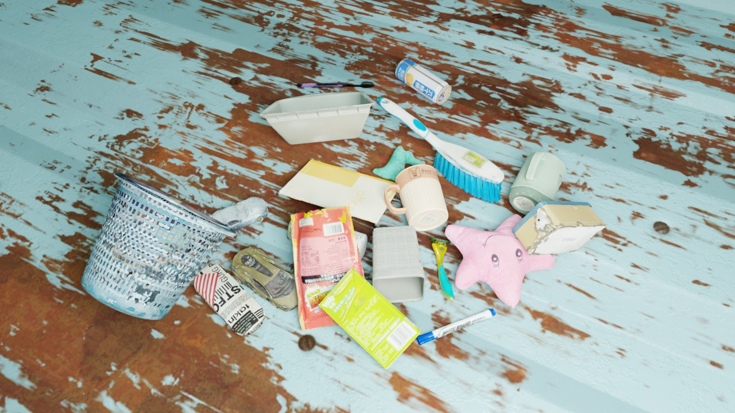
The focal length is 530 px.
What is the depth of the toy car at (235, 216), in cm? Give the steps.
Edges: (220, 222), (266, 203)
Physical size parallel to the image plane: about 10.0 cm
Size in pixels = sqrt((266 - 220)^2 + (222 - 203)^2) = 50 px
Distance from the camera = focal length * physical size / size in pixels = 530 * 10.0 / 50 = 106.0 cm
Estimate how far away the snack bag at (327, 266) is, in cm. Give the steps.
Edges: (322, 209), (334, 325)
Physical size parallel to the image plane: about 20.6 cm
Size in pixels = sqrt((334 - 322)^2 + (325 - 209)^2) = 117 px
Distance from the camera = focal length * physical size / size in pixels = 530 * 20.6 / 117 = 93.3 cm
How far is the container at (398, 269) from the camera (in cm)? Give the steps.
Edges: (398, 226), (398, 302)
Physical size parallel to the image plane: about 13.7 cm
Size in pixels = 302 - 226 = 76 px
Distance from the camera = focal length * physical size / size in pixels = 530 * 13.7 / 76 = 95.5 cm
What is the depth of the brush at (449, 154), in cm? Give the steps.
Edges: (376, 102), (503, 179)
Physical size parallel to the image plane: about 30.4 cm
Size in pixels = sqrt((503 - 376)^2 + (179 - 102)^2) = 149 px
Distance from the camera = focal length * physical size / size in pixels = 530 * 30.4 / 149 = 108.1 cm
